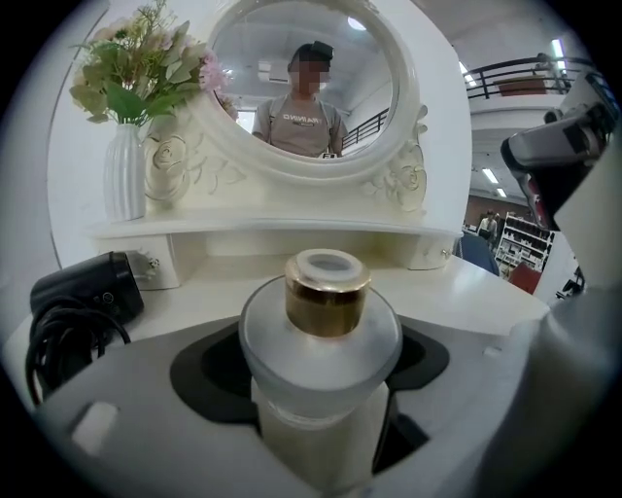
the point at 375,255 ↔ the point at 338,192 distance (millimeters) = 163
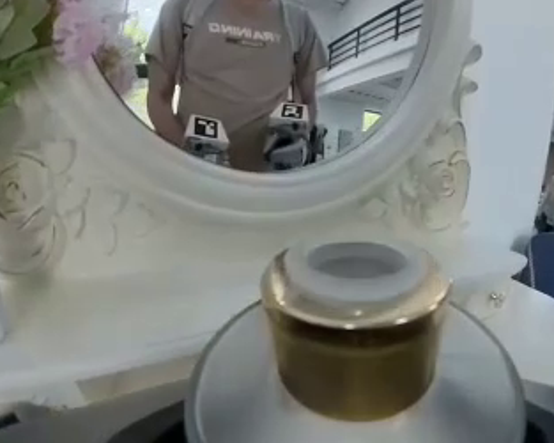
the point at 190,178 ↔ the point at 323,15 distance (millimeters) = 5910
